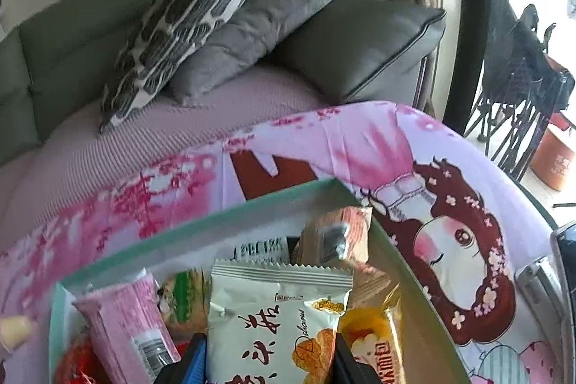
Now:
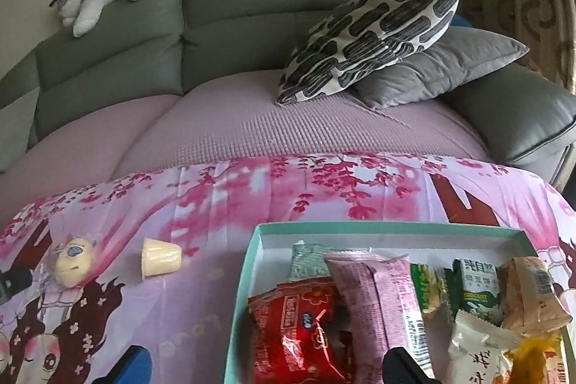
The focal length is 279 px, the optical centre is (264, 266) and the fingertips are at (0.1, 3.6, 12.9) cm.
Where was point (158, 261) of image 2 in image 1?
[14, 334]
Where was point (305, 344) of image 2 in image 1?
out of view
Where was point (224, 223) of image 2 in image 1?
[52, 281]
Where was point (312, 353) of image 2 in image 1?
out of view
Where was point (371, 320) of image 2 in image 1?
[105, 354]
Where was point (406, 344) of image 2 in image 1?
[139, 367]
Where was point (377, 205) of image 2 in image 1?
[166, 214]
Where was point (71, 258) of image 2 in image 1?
out of view
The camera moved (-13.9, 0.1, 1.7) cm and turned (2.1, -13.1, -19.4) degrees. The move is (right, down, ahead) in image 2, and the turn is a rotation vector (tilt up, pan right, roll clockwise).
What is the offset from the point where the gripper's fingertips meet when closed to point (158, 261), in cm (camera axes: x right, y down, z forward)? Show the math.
Match in image 1: (14, 334)
Lens distortion: too large to triangulate
Depth ≈ 25.0 cm
Right of the camera ≈ -9.9 cm
Down from the camera ≈ -0.5 cm
Offset = (right, down, depth) - fingertips = (-9.9, -0.5, 25.0) - (0.1, 3.6, 12.9) = (-10.0, -4.1, 12.1) cm
If I closed now, would that point be between the fingertips? no
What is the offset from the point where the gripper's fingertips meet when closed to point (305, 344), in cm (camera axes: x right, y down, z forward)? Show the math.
Match in image 1: out of view, so can't triangulate
Depth ≈ 16.0 cm
Right of the camera ≈ 2.5 cm
Down from the camera ≈ 4.6 cm
Offset = (right, down, depth) - fingertips = (2.5, 4.6, 16.0) - (0.1, 3.6, 12.9) = (2.4, 1.0, 3.1) cm
If I closed now, would that point be between the fingertips? no
